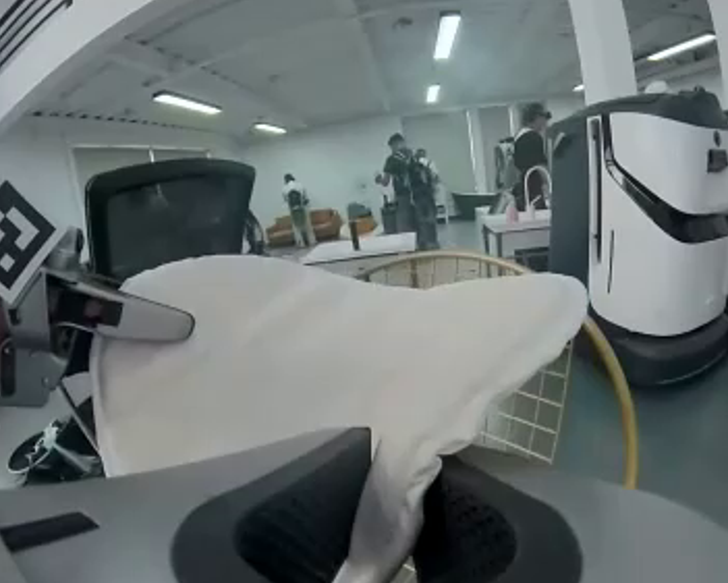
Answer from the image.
- The point at (631, 341) and the point at (606, 393): distance? Report lengths in cm.
- 22.3 centimetres
- is the point at (154, 46) more distant from the lens than the point at (631, 341)
- yes
- What distance is there between the point at (619, 339) and the point at (154, 46)? Report lengths in cm.
- 441.7 centimetres
- The point at (619, 339) or the point at (328, 17): which one is nearer the camera?
- the point at (619, 339)
- At what distance from the camera does the point at (652, 324) appear? Report lengths in cm.
- 88.5 centimetres
- Can you tell how far the point at (569, 169) is from the camera? Report lengths in cm.
- 116.3 centimetres
